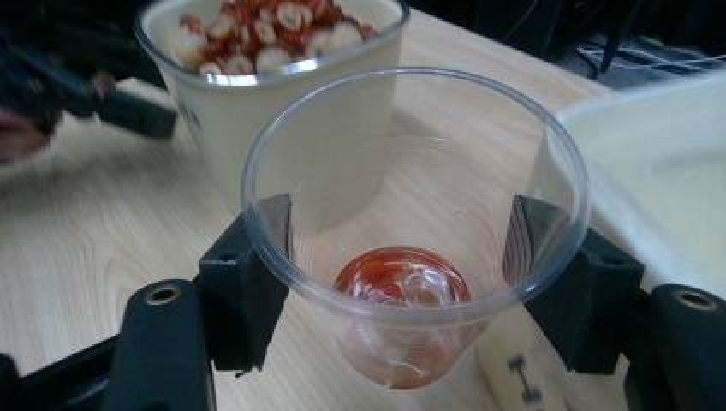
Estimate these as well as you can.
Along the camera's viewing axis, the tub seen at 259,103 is 179 millimeters out.
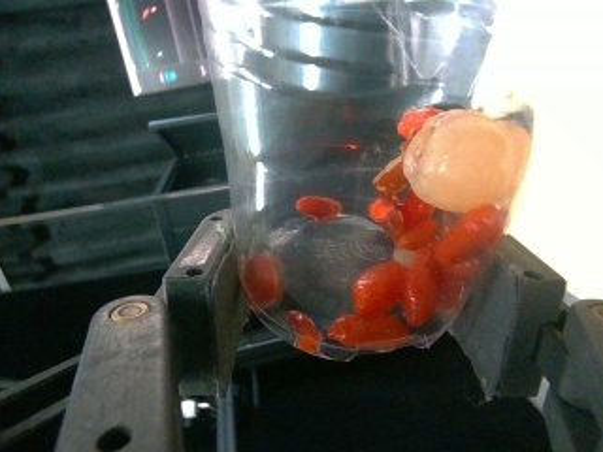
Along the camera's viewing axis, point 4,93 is 1833 millimeters out.
